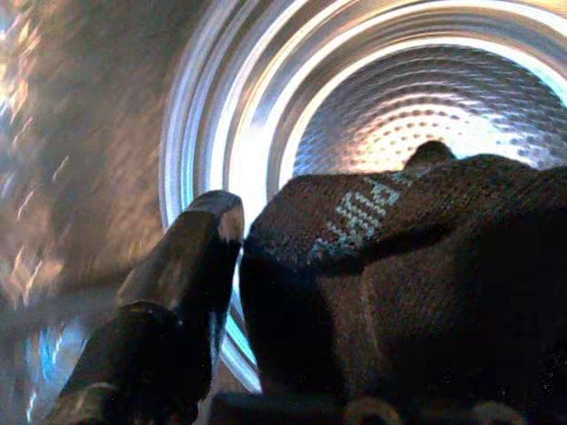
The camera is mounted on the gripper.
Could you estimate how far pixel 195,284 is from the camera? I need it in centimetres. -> 6.3 cm
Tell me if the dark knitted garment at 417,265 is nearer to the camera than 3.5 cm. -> no
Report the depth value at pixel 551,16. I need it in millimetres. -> 340 mm
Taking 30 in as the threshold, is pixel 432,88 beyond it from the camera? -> no
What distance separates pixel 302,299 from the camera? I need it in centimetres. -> 7.9 cm
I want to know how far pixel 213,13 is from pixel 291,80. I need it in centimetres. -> 11.5 cm
